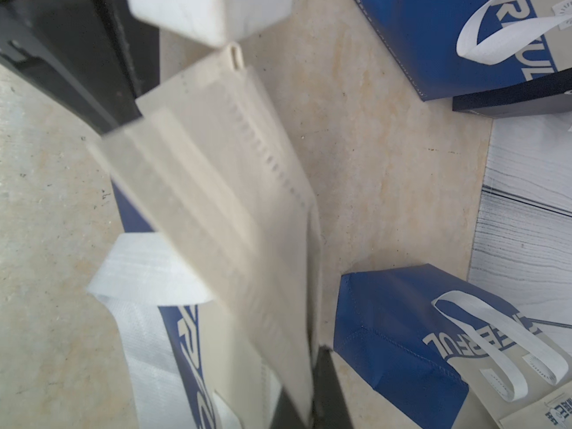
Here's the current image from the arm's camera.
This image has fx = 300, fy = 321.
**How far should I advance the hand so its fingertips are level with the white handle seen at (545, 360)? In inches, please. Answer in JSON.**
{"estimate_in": 5.5}

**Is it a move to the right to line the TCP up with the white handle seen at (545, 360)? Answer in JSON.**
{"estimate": true}

